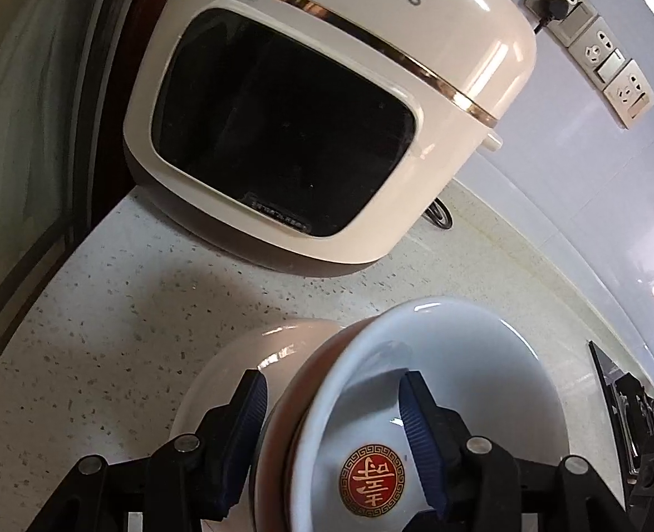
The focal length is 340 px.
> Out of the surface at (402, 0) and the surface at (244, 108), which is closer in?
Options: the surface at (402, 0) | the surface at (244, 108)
the surface at (402, 0)
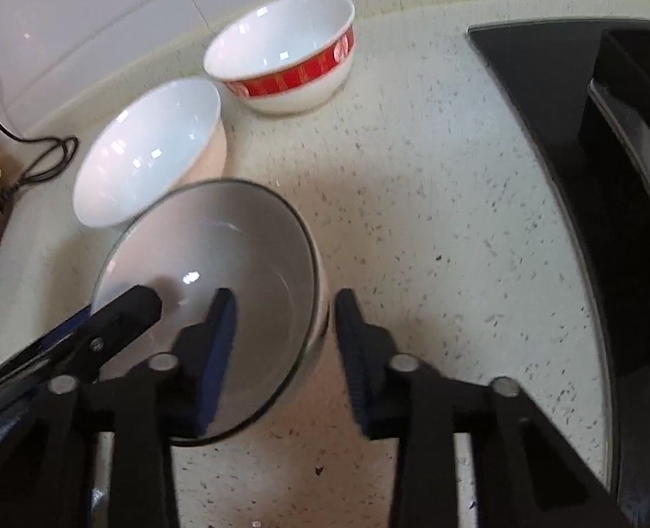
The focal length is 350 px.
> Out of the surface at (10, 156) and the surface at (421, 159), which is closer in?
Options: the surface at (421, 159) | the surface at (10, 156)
the surface at (421, 159)
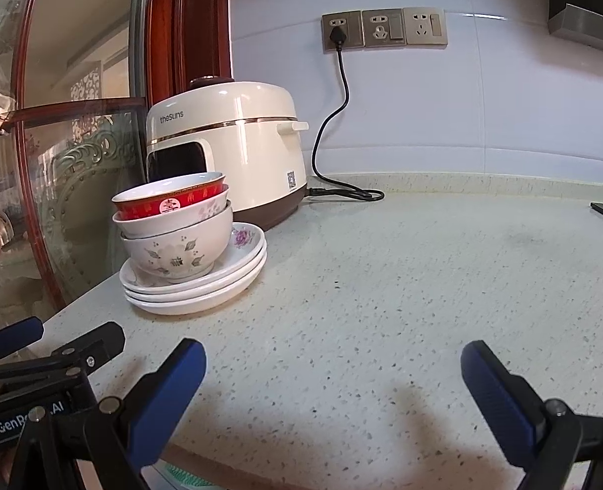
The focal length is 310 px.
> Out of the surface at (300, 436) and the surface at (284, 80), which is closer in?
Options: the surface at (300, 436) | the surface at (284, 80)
the surface at (300, 436)
